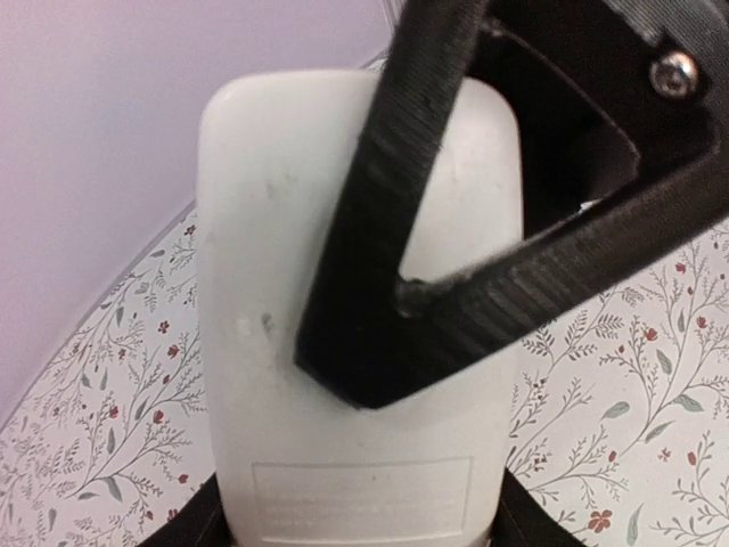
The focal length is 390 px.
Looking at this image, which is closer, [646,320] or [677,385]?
[677,385]

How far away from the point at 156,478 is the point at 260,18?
60.4 centimetres

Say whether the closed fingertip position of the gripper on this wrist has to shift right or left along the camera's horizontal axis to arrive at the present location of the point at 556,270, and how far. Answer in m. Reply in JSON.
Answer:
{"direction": "right", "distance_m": 0.023}

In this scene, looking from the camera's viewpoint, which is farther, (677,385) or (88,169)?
(88,169)

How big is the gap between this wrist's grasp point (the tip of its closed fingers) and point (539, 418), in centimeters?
21.7

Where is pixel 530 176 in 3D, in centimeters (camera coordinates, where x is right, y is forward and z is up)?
(5.0, 10.6, 2.7)

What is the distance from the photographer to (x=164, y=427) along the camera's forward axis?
0.332m

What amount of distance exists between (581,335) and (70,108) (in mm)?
598

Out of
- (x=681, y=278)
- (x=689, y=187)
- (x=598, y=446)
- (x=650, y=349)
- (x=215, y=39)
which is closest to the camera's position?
(x=689, y=187)

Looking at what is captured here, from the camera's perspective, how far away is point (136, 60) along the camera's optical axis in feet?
1.290

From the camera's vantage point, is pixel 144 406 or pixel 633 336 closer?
pixel 633 336

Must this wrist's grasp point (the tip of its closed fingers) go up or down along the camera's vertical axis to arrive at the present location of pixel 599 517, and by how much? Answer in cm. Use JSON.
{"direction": "down", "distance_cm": 12.2}

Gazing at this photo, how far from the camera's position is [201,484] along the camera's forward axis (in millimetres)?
290

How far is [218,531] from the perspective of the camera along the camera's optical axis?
6.0cm

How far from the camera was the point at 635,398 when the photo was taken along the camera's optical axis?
0.236 meters

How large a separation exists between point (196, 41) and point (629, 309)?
0.592 metres

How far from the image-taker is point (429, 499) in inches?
2.23

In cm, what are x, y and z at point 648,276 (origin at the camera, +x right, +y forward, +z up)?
(25.9, 28.5, -0.8)

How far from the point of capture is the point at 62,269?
0.433 m

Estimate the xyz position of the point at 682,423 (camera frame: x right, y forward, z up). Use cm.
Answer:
(24.6, 21.0, -11.9)

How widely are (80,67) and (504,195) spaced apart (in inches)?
20.45

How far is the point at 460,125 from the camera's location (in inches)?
2.13

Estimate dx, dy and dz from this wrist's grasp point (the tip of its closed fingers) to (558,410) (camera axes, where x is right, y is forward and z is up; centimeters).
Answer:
(14.8, 16.0, -5.4)

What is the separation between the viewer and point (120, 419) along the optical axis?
349 millimetres

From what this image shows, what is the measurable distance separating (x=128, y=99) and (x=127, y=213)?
16.0cm

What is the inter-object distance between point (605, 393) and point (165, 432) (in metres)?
0.394

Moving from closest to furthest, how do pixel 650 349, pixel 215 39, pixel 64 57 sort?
pixel 650 349
pixel 64 57
pixel 215 39
